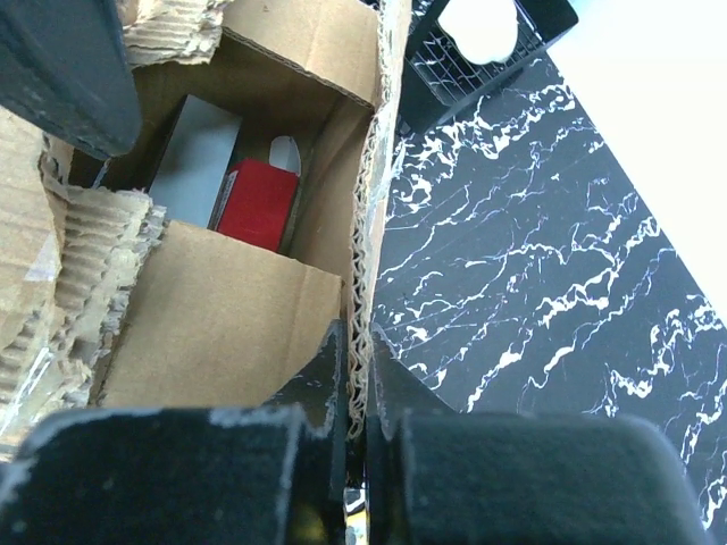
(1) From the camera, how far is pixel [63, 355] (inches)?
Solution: 4.2
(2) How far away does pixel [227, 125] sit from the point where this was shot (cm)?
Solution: 23.7
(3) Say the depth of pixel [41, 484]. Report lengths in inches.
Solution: 1.2
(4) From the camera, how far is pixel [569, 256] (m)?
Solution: 0.514
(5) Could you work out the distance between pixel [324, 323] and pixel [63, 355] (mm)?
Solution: 79
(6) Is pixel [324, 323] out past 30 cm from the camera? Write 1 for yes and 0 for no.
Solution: 0
